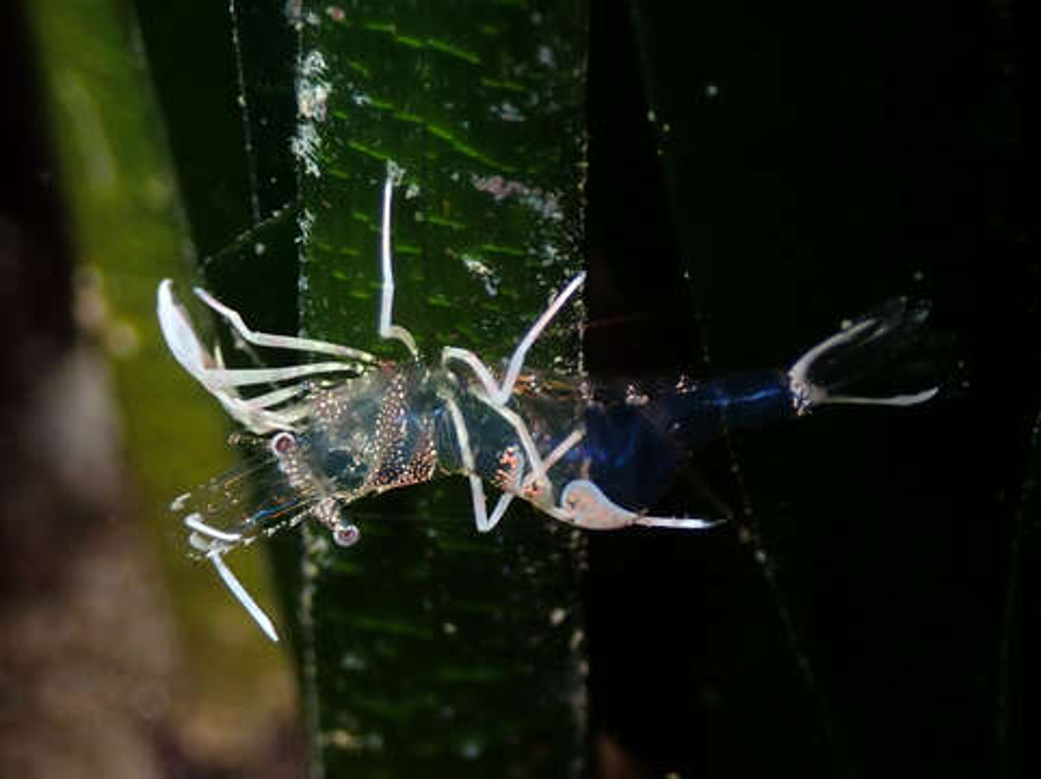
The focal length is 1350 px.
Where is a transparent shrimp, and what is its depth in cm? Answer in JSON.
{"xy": [483, 425], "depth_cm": 4.2}
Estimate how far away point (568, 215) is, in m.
0.04
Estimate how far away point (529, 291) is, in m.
0.04
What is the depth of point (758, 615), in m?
0.05
